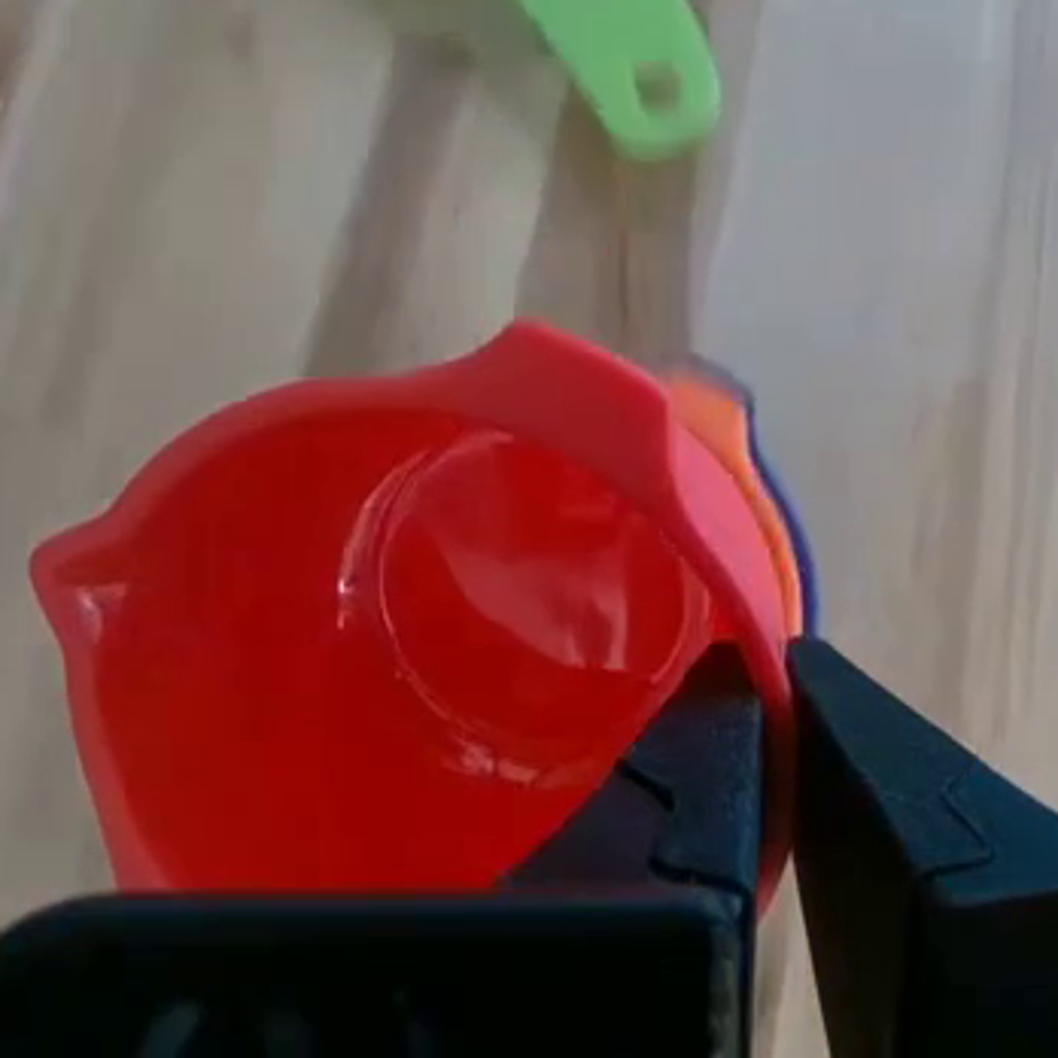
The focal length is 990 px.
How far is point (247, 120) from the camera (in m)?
0.24
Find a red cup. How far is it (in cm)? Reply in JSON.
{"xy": [399, 588], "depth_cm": 13.2}
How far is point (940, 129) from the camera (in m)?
0.24
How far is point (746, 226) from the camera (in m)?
0.24
